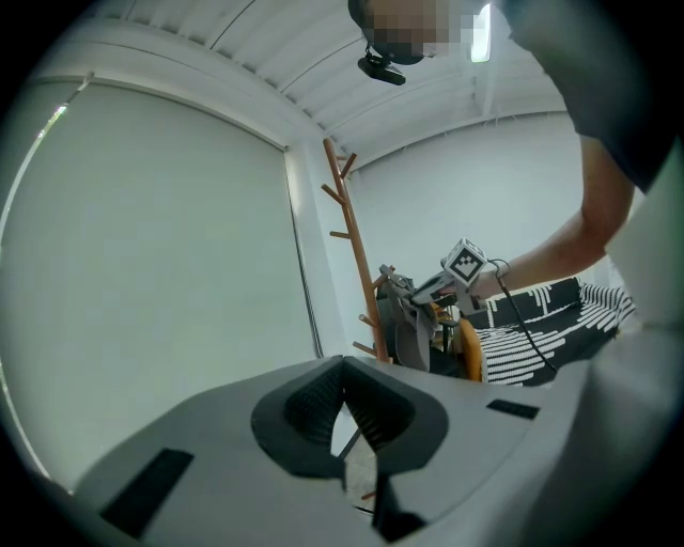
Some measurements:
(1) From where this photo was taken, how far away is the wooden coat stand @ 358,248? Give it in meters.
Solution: 0.49 meters.
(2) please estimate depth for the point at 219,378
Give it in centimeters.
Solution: 59 centimeters.
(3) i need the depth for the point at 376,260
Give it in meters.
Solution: 2.27 meters.
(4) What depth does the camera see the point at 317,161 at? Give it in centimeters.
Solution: 147 centimeters.
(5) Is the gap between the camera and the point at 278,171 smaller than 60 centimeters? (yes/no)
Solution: No.
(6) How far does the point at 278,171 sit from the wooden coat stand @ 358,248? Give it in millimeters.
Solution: 1391 millimeters.
